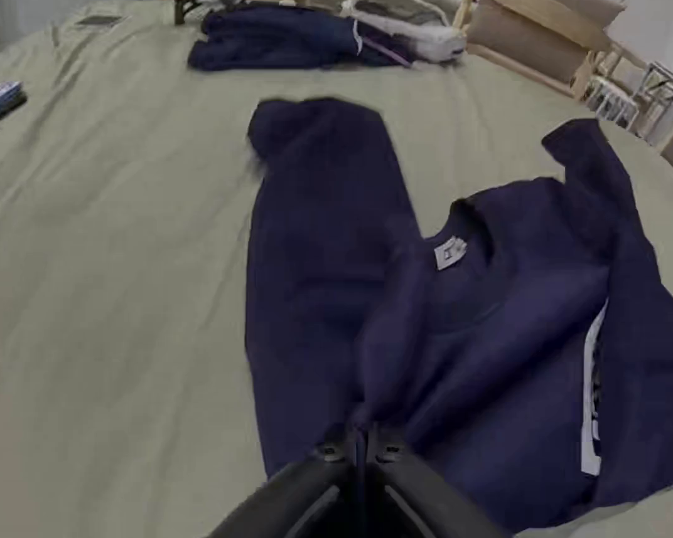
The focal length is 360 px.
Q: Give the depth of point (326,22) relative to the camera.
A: 0.502 metres.
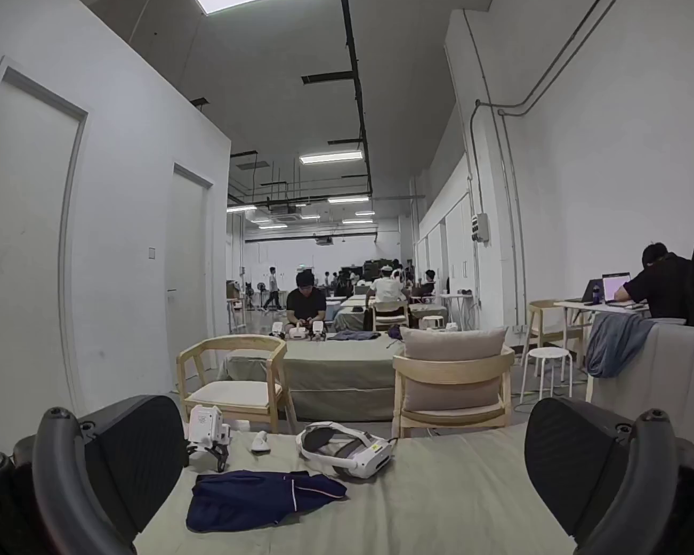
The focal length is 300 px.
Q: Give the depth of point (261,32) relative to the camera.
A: 3.941 metres.
